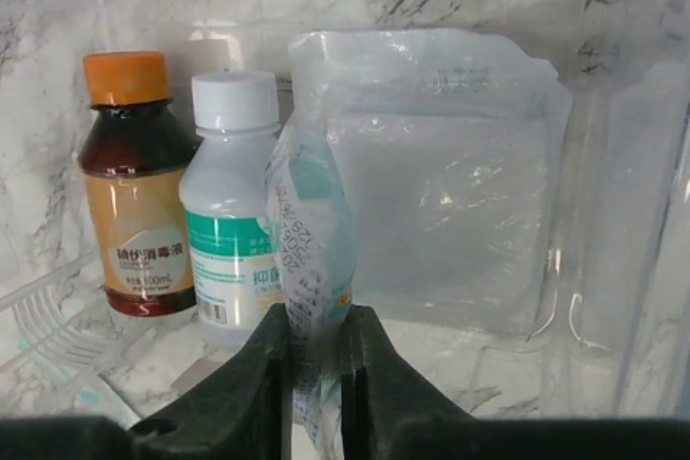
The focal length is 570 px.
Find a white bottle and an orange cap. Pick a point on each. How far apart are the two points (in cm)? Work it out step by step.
White bottle: pixel (222, 188), depth ≈ 19.3 cm
Orange cap: pixel (120, 77), depth ≈ 19.7 cm
Difference in the image plane ≈ 5.4 cm
Depth difference = 19.7 - 19.3 = 0.4 cm
Total distance = √(difference in the image plane² + depth difference²) = √(5.4² + 0.4²) = 5.4 cm
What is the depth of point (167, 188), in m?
0.207
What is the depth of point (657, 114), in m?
0.178
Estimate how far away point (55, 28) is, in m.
0.240
